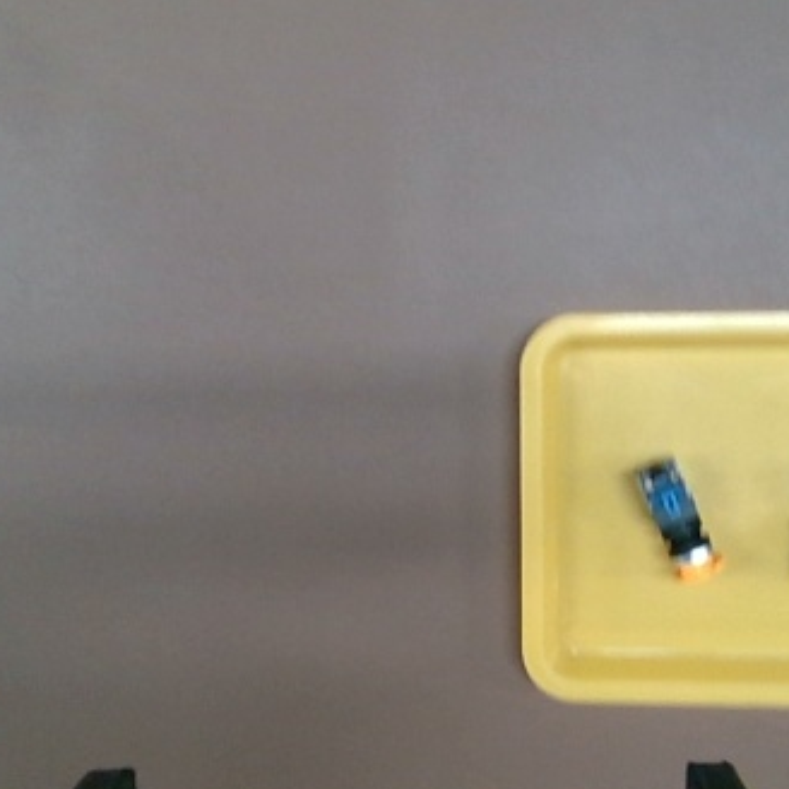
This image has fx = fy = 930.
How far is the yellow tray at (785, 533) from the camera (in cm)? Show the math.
Actual size ≈ 26.3 cm
Opposite edges: (785, 313), (785, 703)
Apparent size = 703 - 313 = 390 px
Depth = focal length * actual size / apparent size = 930 * 26.3 / 390 = 62.7 cm
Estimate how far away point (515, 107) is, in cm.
60.5
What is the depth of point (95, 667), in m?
0.697
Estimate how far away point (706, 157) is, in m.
0.600
